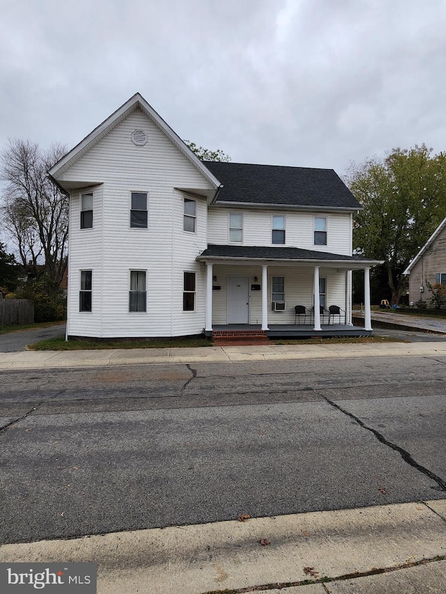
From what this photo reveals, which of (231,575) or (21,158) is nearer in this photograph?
(231,575)

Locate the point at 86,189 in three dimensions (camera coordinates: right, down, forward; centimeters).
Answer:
(-550, -436, 1377)

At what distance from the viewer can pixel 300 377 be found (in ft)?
26.5

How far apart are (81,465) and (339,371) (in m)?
6.72

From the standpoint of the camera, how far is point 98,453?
4.08 meters

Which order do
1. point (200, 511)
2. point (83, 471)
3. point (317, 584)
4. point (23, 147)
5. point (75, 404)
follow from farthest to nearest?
point (23, 147) → point (75, 404) → point (83, 471) → point (200, 511) → point (317, 584)

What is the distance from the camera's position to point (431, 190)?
36.9m

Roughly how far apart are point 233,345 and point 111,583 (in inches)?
431

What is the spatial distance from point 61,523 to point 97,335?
11189 millimetres

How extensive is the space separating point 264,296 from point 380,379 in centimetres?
714

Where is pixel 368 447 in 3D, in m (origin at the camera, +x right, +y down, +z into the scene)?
(1.80, 1.86, 4.21)

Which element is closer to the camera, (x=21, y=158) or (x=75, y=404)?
(x=75, y=404)

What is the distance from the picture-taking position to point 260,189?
1719 centimetres

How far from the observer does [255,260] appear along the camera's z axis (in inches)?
558

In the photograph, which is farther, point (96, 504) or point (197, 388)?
point (197, 388)

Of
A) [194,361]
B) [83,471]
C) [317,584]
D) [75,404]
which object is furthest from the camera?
[194,361]

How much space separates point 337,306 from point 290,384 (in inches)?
428

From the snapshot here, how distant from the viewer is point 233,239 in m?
16.5

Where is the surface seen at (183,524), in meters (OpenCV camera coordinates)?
(-0.32, 1.86, 2.78)

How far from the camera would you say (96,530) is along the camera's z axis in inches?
106

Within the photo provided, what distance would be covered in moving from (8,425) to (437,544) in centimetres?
537

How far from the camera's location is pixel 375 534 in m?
2.68

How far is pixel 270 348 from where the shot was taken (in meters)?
12.4
